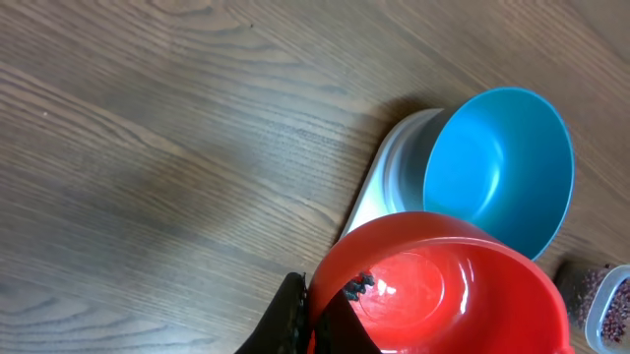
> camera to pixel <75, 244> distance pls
Looks like 0.267 meters.
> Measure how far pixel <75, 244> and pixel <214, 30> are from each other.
It's about 0.219 meters.
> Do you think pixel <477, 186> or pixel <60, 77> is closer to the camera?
Pretty sure it's pixel <60, 77>.
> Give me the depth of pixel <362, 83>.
Estimated at 0.333 meters.
